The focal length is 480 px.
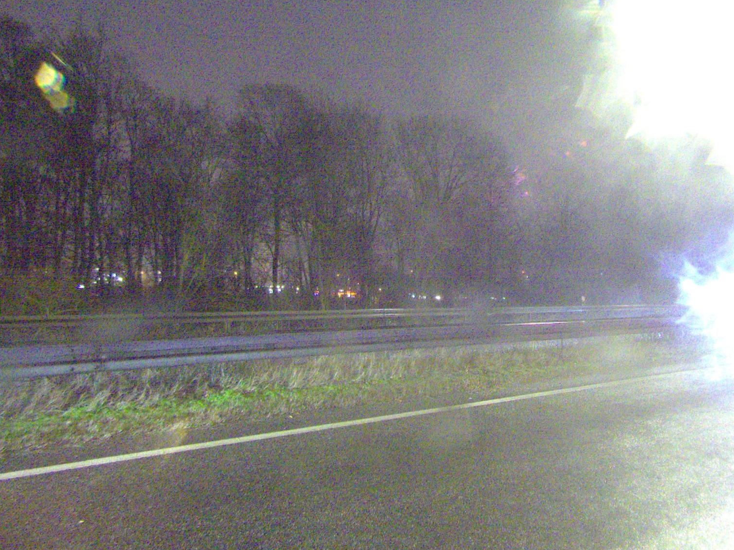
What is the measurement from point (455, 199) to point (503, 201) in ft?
64.1

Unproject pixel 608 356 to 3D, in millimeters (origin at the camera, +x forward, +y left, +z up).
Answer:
(9043, -4649, -1518)

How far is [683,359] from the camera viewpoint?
892cm

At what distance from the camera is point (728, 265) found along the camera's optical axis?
577 inches

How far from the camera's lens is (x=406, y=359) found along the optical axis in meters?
7.19

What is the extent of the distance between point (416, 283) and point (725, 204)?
1280 cm

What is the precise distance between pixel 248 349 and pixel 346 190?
61.5 ft

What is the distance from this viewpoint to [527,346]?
9.10 meters

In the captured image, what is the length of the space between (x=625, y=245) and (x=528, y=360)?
54085mm

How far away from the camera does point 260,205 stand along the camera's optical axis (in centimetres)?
2653

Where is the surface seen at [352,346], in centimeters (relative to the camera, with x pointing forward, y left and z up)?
(666, 20, -96)

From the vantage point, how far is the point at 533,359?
8.33 m

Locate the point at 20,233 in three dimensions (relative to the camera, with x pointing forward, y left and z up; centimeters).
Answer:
(2604, 1847, 211)

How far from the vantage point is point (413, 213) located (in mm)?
23857

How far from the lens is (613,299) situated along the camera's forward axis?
31.9 meters

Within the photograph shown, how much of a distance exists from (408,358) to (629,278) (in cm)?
3514

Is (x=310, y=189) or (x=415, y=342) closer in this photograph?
(x=415, y=342)

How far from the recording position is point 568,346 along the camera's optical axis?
9.11 meters

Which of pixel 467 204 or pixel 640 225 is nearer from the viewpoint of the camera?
pixel 467 204

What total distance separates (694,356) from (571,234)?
56.1m

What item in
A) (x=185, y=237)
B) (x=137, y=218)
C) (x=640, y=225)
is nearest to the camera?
(x=185, y=237)

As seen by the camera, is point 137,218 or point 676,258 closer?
point 137,218

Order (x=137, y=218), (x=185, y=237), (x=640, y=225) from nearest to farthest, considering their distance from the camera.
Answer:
(x=185, y=237) → (x=137, y=218) → (x=640, y=225)
